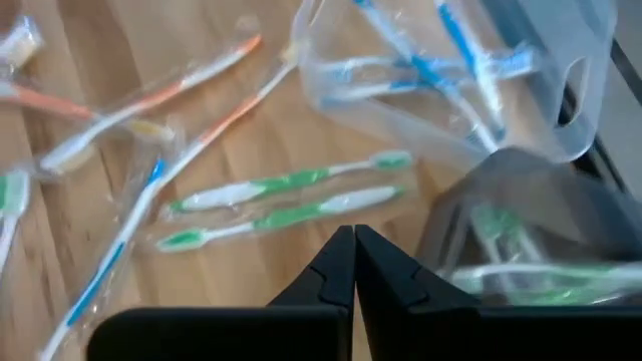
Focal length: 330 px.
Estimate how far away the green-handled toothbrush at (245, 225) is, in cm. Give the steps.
Real span ≈ 18.8 cm
Edge pixels: (157, 247), (403, 188)
Span in the image = √((403 - 157)² + (247 - 188)²) = 253 px
Distance = focal length · real span / span in the image = 330 · 18.8 / 253 = 24.5 cm
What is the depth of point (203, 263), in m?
0.231
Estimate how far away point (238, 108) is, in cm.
25.8
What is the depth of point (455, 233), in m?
0.249
